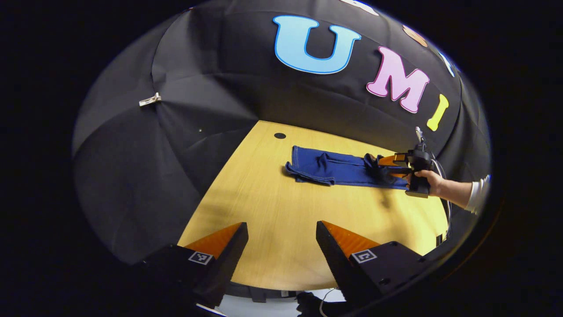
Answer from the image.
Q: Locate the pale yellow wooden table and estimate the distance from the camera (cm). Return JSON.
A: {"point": [281, 220], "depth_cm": 29.9}
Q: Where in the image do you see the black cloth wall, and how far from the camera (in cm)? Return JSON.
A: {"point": [176, 145], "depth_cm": 45.1}
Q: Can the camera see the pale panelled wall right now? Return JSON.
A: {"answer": false}
